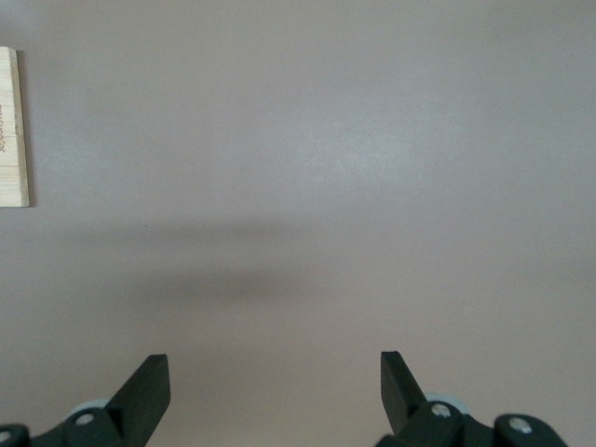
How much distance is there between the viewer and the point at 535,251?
0.582m

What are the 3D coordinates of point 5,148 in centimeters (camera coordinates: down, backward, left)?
(-11.6, -54.1, 44.7)

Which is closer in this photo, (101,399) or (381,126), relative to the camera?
(381,126)

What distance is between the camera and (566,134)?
0.559m

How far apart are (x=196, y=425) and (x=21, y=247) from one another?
1.358 feet

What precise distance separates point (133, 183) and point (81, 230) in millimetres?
116

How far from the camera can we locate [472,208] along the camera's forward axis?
1.881 feet

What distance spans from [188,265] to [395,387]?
50.8cm

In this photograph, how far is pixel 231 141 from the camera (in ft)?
1.840

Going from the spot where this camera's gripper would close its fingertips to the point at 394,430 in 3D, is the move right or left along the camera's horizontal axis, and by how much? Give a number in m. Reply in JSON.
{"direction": "right", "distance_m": 0.046}

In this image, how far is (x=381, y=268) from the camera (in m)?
0.586

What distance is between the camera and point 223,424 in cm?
61.8

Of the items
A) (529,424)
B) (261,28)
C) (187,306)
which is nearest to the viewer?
(529,424)

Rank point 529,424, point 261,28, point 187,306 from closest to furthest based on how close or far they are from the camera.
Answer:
point 529,424
point 261,28
point 187,306

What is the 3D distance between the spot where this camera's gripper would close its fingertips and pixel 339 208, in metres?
0.425

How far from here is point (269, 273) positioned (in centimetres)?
58.6

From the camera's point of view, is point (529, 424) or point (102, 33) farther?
point (102, 33)

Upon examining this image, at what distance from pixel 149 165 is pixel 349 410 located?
0.526m

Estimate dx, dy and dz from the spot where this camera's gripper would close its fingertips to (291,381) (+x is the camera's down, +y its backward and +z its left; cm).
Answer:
(20.5, -44.5, 0.5)

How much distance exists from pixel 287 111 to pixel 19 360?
2.004 ft

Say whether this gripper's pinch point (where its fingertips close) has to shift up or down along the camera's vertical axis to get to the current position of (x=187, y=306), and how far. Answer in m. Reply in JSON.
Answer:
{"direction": "down", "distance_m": 0.075}

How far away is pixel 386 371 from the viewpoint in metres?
0.138

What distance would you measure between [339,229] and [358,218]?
3.5cm

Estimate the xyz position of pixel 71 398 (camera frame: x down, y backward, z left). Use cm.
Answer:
(29.7, -61.2, 39.3)

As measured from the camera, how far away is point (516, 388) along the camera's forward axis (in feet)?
2.004

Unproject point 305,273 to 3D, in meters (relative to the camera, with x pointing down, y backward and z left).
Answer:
(0.078, -0.586, -0.009)
